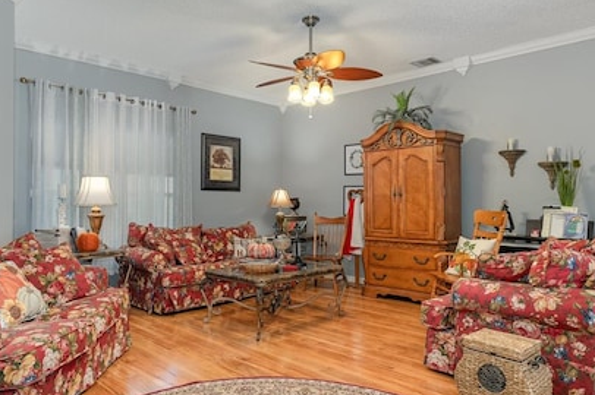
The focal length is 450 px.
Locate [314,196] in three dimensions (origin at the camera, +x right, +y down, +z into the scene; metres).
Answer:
(0.24, -0.01, 6.91)

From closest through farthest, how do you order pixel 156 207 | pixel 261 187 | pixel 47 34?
1. pixel 47 34
2. pixel 156 207
3. pixel 261 187

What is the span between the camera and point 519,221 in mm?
5034

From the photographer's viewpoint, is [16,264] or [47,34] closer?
[16,264]

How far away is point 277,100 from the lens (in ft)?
23.2

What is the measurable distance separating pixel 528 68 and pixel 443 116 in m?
1.02

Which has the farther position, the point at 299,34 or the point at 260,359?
the point at 299,34

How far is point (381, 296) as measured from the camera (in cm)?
543

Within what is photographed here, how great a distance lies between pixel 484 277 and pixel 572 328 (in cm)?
57

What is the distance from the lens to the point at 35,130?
4.42 metres

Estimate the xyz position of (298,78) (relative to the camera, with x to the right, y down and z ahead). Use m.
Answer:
(0.00, -1.03, 3.87)

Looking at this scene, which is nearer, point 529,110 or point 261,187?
point 529,110

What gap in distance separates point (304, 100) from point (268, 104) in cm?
342

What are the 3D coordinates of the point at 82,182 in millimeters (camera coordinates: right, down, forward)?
(-2175, -156, 4404)

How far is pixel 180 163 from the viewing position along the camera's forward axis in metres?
5.73

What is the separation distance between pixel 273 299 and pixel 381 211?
1829 mm

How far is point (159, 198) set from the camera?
551 cm

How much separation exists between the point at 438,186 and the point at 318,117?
249cm

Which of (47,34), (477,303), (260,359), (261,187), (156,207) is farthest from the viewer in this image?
(261,187)

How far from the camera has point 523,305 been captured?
8.54 feet

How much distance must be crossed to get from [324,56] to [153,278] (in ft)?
8.98

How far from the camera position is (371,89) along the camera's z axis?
6.29 metres

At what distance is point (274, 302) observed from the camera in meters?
4.43
